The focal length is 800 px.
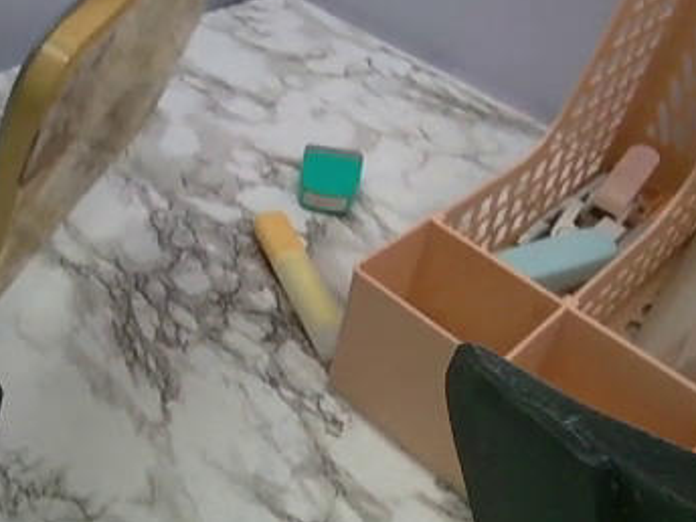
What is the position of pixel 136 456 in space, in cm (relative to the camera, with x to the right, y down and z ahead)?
(-10.6, 9.8, 38.7)

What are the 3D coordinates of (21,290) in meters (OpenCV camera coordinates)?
(-0.195, 0.018, 0.454)

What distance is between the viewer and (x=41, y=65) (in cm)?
22.7

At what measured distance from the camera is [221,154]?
1.937 ft

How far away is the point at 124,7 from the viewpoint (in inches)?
10.02

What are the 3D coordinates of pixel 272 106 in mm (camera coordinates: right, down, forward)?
(-64, -127, 652)

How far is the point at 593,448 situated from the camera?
0.314 feet

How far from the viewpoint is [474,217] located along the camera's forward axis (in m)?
0.47

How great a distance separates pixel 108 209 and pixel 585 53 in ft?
1.29

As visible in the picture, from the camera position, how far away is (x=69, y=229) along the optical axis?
50.0cm

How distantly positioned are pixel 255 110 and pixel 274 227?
0.567 ft

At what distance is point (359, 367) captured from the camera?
41.7 centimetres

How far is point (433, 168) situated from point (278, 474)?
30.5 centimetres

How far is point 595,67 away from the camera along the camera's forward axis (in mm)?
482

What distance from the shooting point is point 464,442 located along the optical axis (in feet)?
0.46

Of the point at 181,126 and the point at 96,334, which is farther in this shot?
the point at 181,126

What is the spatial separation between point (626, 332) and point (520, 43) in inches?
11.87

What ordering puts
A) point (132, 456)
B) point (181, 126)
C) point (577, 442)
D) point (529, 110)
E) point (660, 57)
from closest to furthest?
point (577, 442) < point (132, 456) < point (660, 57) < point (181, 126) < point (529, 110)

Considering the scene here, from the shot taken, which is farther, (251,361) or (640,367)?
(251,361)

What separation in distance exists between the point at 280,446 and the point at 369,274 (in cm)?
10.0

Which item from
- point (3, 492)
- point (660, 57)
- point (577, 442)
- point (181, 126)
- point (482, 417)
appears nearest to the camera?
point (577, 442)

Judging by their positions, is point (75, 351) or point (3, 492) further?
point (75, 351)

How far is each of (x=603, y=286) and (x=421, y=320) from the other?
0.12 metres
